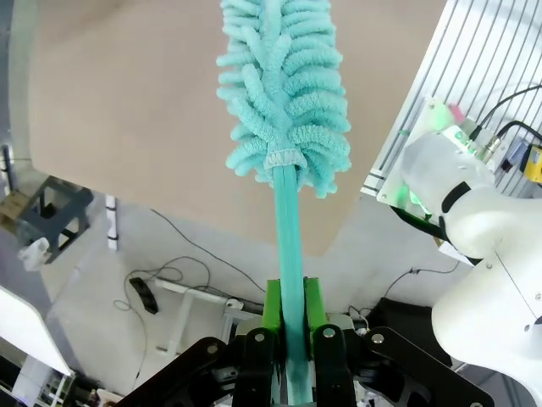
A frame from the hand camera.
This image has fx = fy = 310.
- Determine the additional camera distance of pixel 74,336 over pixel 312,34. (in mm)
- 2536 millimeters
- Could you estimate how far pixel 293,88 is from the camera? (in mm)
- 118 millimeters
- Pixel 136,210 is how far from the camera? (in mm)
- 1615 millimeters
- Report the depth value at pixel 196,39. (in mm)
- 355 millimeters
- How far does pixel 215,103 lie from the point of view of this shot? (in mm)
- 405 millimeters
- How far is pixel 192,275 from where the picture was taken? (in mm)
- 1864 millimeters
